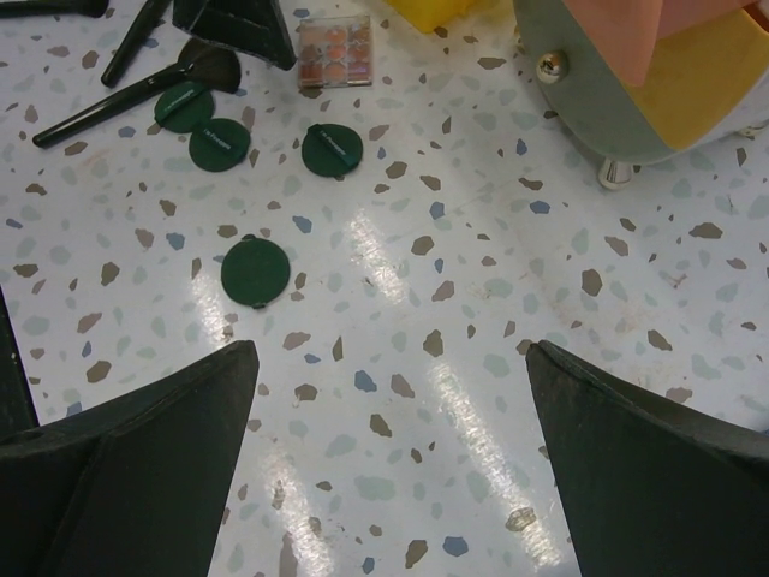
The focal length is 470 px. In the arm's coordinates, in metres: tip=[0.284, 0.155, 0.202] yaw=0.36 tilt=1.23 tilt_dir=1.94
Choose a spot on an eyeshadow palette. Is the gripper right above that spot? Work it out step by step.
Eyeshadow palette: pixel (334, 45)
Going straight down, the gripper lands at: (401, 417)
Gap right in the picture ≈ -0.057 m
Gap up in the picture ≈ 0.325 m
Picture right, in the arm's axes = (cos(yaw), sin(yaw)) = (cos(0.36), sin(0.36)) = (0.936, 0.352)
Picture up, in the arm's axes = (-sin(yaw), cos(yaw)) = (-0.352, 0.936)
Move = gap right × picture right + gap up × picture up = -0.057 × (0.936, 0.352) + 0.325 × (-0.352, 0.936) = (-0.168, 0.284) m
New position = tip + move = (0.284, 0.155) + (-0.168, 0.284) = (0.116, 0.439) m
Distance to move = √((-0.168)² + 0.284²) = 0.330 m
Lined up (within 0.02 m)? 0.330 ≥ 0.02, so no
